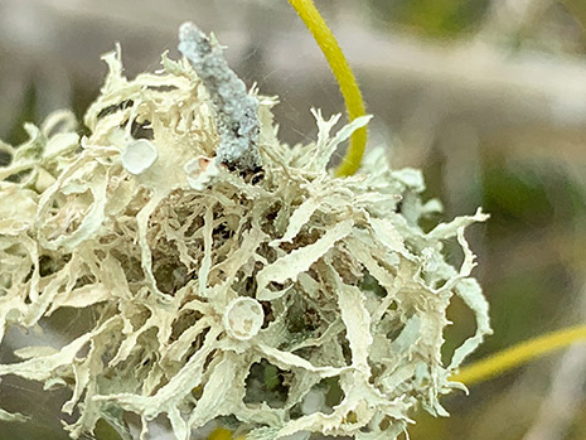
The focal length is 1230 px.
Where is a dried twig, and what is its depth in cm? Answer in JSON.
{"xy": [224, 100], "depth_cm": 8.6}
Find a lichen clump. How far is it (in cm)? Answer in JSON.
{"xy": [195, 276], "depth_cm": 9.7}
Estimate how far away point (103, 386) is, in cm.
9.8
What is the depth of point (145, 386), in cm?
9.6
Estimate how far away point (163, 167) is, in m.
0.09
